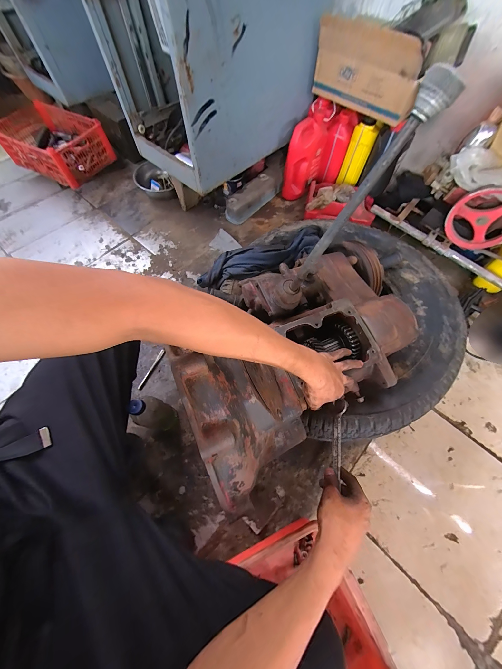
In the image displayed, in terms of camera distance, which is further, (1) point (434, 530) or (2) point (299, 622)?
(1) point (434, 530)

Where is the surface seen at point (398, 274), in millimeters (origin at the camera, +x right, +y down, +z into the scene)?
(477, -193, 760)

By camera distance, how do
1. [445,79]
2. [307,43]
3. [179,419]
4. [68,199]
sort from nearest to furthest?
[445,79] < [179,419] < [307,43] < [68,199]

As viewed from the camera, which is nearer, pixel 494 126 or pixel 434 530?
pixel 434 530

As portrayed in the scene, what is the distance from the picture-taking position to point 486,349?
77.6 centimetres

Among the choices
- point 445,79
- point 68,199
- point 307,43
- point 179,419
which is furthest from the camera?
point 68,199

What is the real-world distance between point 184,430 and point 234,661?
0.47m

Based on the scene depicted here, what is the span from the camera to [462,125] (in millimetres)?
907

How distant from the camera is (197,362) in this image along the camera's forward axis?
0.29m

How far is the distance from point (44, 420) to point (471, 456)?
40.35 inches

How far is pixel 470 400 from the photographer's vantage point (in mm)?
734

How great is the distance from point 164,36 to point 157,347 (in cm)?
102.3

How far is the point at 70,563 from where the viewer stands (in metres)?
0.30

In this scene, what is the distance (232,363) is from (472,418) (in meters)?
0.81

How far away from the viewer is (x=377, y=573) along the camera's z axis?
0.55m

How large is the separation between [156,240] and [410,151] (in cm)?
114.5

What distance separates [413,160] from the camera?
1008 mm

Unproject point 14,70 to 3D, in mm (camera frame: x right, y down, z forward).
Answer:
(-1300, -1451, 1289)

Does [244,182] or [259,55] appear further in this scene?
[244,182]

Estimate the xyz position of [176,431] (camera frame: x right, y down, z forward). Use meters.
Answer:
(-0.211, 0.274, 0.661)

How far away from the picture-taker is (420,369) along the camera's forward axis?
567 mm

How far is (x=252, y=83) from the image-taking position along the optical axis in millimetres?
748

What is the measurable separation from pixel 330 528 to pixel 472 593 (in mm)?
577
